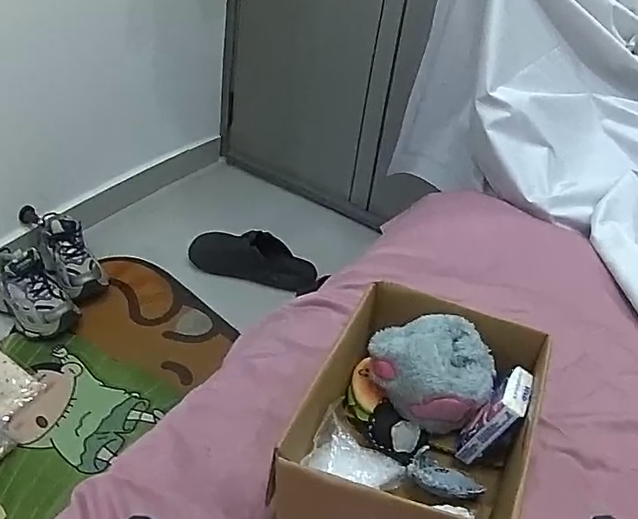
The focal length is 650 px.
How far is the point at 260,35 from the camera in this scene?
1.604 metres

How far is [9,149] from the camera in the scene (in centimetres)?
125.9

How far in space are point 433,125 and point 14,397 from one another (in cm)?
84.4

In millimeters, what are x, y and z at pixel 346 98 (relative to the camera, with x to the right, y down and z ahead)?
(61, -392, 1522)

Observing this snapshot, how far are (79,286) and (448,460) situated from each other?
96.6 cm

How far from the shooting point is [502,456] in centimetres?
46.9

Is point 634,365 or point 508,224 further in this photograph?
point 508,224

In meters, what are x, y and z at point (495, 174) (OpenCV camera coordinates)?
(0.231, -0.117, 0.833)

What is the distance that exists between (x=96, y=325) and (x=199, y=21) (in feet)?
2.676

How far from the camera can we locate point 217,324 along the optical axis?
4.137ft

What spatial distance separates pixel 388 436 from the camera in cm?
47.1

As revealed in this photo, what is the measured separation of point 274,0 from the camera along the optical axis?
1.530 meters

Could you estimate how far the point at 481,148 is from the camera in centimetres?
83.7

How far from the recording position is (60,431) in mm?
1008

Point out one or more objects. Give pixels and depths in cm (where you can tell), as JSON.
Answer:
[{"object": "clear plastic bag", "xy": [351, 462]}, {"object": "cartoon rug", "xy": [105, 397], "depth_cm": 108.2}, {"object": "white sheet", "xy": [615, 138], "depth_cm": 87.5}]

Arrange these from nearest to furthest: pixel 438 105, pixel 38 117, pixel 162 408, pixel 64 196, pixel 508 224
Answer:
pixel 508 224 → pixel 438 105 → pixel 162 408 → pixel 38 117 → pixel 64 196

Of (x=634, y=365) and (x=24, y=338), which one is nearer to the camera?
(x=634, y=365)

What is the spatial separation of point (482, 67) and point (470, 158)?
163 mm
